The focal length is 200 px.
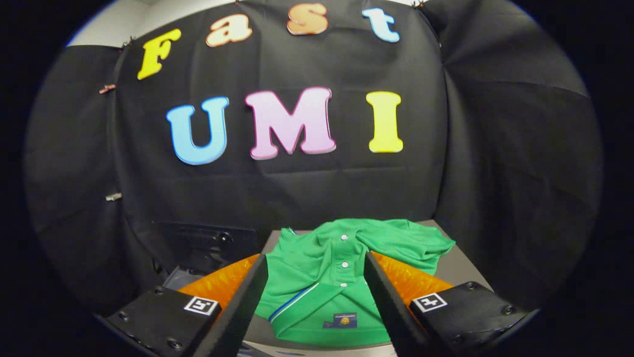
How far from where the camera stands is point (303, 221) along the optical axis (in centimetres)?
88.1

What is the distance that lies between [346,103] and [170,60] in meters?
0.937

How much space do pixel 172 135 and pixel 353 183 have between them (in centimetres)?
86.8

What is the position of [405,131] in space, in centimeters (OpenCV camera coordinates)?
(39.5, -23.7, 81.3)

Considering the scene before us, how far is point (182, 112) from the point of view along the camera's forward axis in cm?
71.0

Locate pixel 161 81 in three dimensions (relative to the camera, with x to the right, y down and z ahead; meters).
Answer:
(-0.776, -0.546, 0.648)

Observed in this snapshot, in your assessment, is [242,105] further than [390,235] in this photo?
Yes

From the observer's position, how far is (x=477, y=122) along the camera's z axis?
60.5 cm

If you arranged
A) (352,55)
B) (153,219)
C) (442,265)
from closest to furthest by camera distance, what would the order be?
(442,265), (352,55), (153,219)

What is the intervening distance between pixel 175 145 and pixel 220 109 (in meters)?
0.288

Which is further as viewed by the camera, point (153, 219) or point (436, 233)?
point (153, 219)

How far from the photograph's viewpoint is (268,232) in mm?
880

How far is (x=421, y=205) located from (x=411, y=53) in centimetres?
86.6

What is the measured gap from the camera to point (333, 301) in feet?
0.691

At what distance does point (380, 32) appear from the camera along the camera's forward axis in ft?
2.235

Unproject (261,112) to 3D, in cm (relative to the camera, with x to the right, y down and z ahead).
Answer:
(-22.6, -30.8, 75.5)

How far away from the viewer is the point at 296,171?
2.714ft

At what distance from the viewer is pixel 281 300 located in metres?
0.226

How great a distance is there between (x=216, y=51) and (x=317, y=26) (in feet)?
1.605

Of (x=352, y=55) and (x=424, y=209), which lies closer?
(x=352, y=55)

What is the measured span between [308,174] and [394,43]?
0.844 meters

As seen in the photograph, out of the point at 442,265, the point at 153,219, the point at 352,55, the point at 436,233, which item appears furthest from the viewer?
the point at 153,219

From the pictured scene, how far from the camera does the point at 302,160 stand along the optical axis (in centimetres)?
81.9
